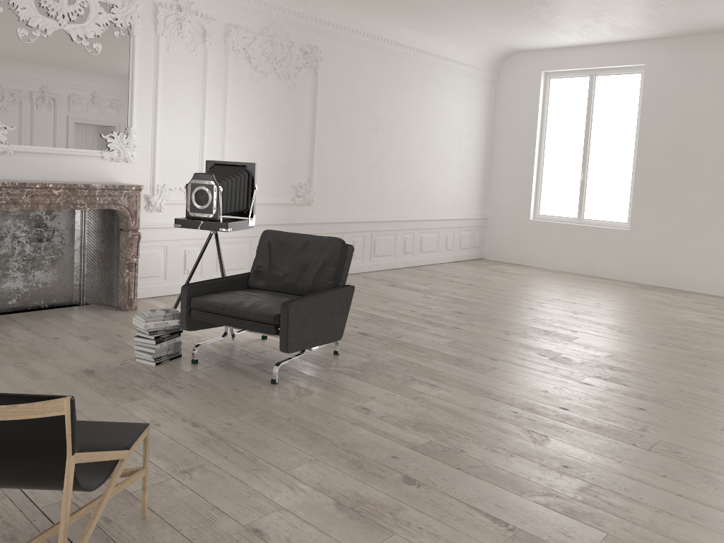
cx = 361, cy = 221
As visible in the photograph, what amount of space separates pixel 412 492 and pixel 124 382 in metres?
2.22

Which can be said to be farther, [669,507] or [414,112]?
[414,112]

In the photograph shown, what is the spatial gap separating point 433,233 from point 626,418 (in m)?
6.62

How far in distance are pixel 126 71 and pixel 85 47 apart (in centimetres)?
45

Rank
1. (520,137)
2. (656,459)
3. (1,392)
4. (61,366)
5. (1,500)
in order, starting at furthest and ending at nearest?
(520,137), (61,366), (1,392), (656,459), (1,500)

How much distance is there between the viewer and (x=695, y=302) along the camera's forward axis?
335 inches

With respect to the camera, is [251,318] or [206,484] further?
[251,318]

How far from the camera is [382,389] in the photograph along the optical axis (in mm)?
4356

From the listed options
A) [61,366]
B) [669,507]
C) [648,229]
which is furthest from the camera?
[648,229]

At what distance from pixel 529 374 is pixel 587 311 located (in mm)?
2925

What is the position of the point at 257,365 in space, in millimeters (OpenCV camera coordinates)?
(-789, 1086, 4699)

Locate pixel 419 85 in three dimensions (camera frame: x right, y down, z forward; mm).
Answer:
(915, -2153, 9923)

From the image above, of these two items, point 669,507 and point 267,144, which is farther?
point 267,144

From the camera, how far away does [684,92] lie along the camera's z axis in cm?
944

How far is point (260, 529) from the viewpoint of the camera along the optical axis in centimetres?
259

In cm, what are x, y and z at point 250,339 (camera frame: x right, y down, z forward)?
(-97, 102, 542)

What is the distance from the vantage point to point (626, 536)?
270 centimetres

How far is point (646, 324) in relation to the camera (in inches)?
274

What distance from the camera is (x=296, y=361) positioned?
486 centimetres

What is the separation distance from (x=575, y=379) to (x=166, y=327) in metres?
3.14

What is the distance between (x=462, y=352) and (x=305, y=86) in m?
4.31

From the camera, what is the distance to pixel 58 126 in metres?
5.93

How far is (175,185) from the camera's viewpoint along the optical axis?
690 centimetres
